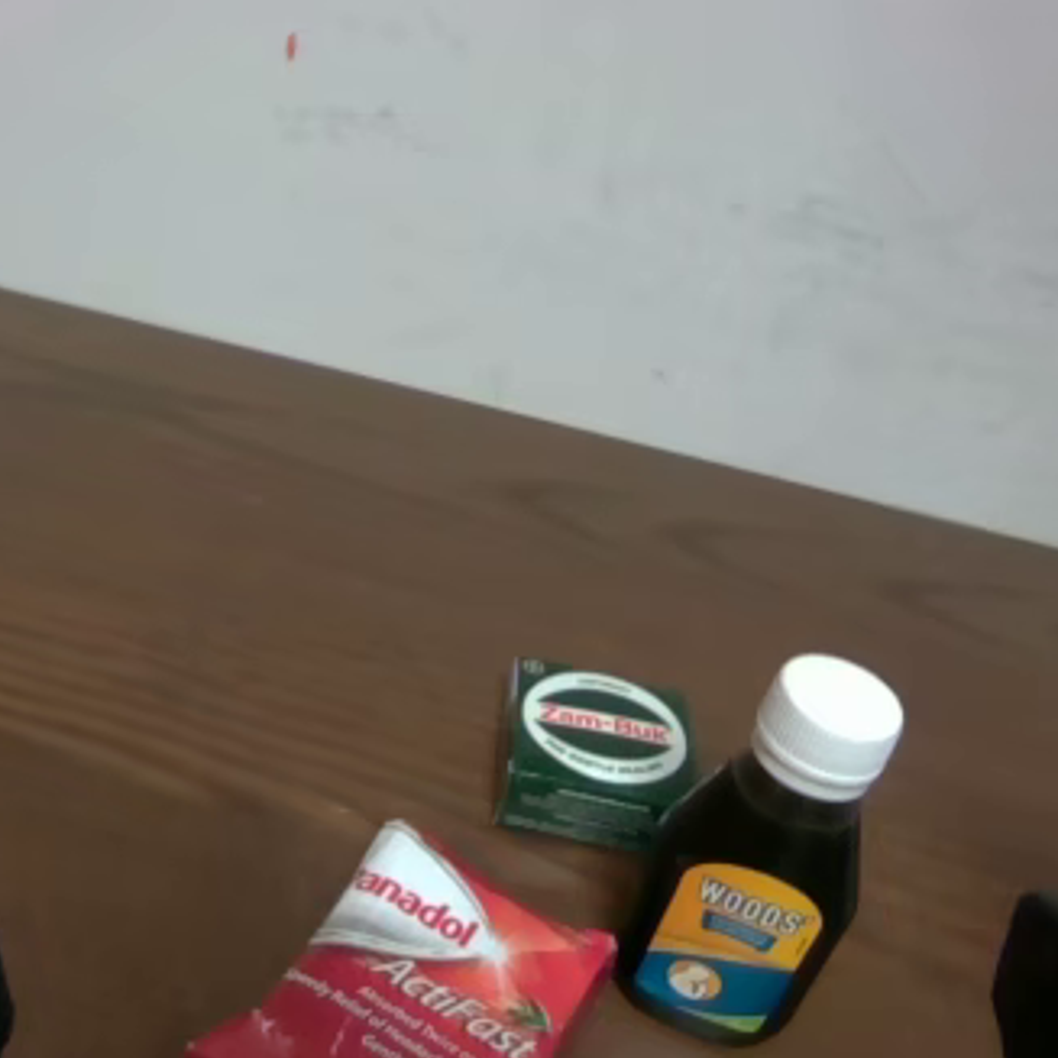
Query: How broad is the white cap? Roughly is fine.
Result: I'd say 28mm.
Query: What's the depth of the small green box in this frame? Roughly is fine.
Result: 335mm, roughly.
Query: From the camera, how far is the white cap? Roughly is fine.
Result: The white cap sits about 230mm away.
